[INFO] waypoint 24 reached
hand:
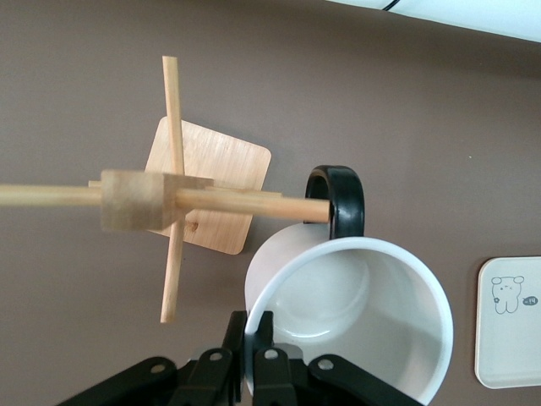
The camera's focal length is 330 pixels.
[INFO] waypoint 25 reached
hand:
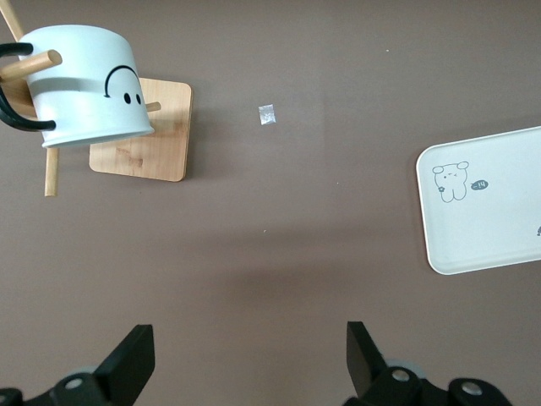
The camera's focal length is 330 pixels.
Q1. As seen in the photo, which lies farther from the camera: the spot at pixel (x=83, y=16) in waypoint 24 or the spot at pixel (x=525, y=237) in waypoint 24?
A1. The spot at pixel (x=525, y=237) in waypoint 24.

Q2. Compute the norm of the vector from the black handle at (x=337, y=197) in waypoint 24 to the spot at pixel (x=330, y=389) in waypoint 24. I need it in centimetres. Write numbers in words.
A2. Eight centimetres.

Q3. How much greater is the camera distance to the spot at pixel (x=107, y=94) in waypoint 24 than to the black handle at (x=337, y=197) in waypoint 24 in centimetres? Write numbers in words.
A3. Twenty-nine centimetres.

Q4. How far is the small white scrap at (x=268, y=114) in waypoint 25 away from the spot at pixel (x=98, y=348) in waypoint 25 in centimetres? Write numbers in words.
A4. Fifty-one centimetres.

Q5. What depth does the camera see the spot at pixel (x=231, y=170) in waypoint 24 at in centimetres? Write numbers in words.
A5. Forty-six centimetres.

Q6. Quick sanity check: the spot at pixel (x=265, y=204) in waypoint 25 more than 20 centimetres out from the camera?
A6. Yes.

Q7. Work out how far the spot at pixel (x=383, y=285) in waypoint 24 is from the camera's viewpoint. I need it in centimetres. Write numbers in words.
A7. Twenty-one centimetres.

